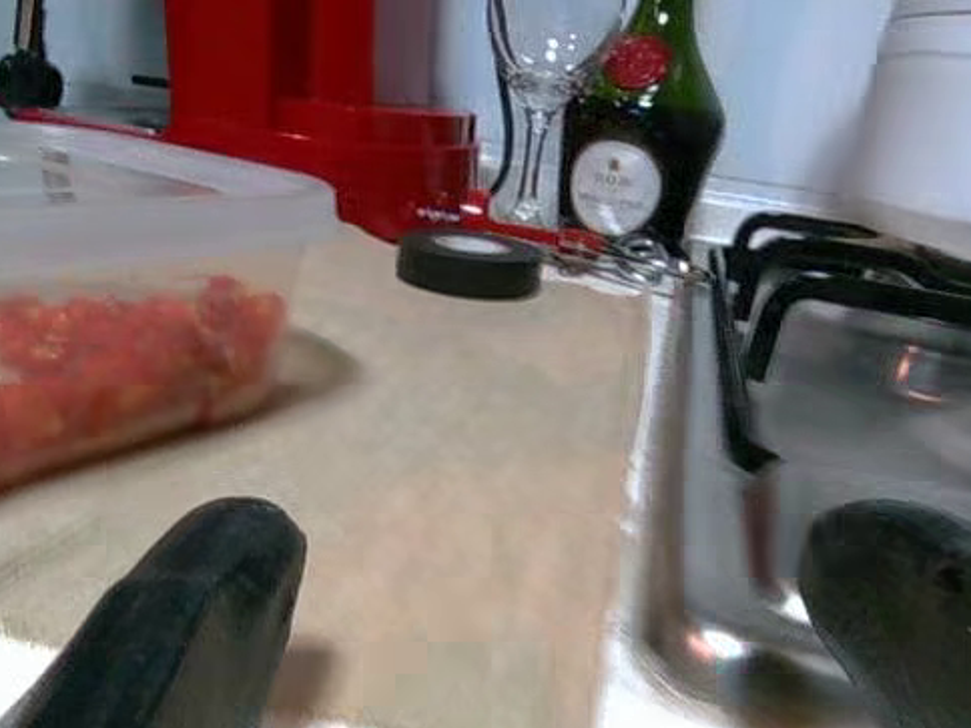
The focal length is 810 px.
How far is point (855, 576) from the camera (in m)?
0.093
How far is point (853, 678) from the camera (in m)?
0.096
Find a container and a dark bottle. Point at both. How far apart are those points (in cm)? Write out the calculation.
Container: at (61, 309), depth ~ 15.8 cm
Dark bottle: at (644, 129), depth ~ 47.6 cm
Difference across the image ~ 24.3 cm
Depth difference = 47.6 - 15.8 = 31.8 cm
Total distance = sqrt(difference across the image**2 + depth difference**2) = sqrt(24.3**2 + 31.8**2) = 40.0 cm
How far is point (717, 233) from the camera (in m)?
0.574
